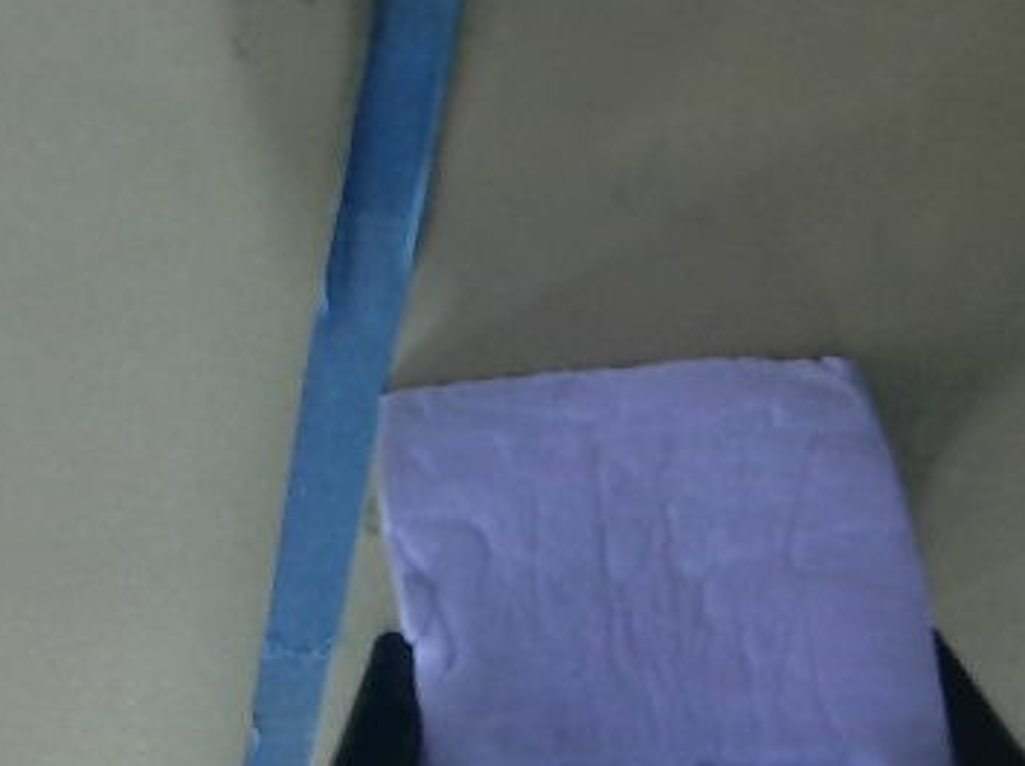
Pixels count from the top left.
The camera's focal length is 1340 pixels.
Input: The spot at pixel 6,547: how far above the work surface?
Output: Approximately 0 mm.
